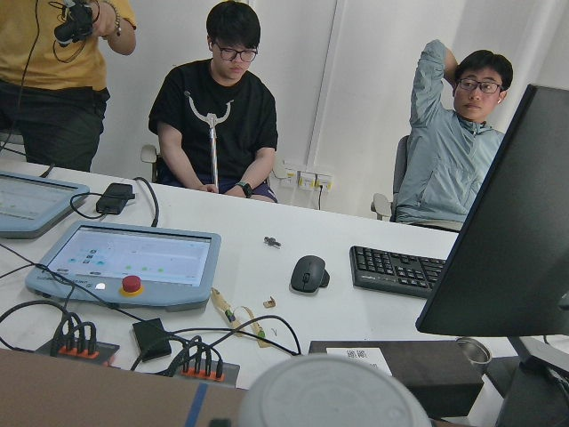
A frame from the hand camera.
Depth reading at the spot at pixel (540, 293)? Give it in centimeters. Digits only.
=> 51
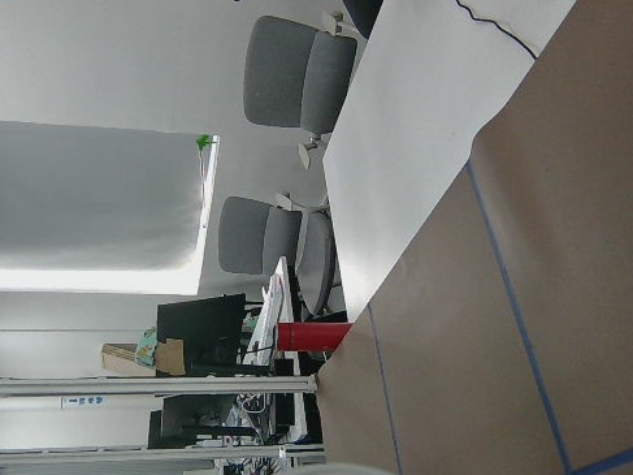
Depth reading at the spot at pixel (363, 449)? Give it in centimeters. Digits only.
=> 112
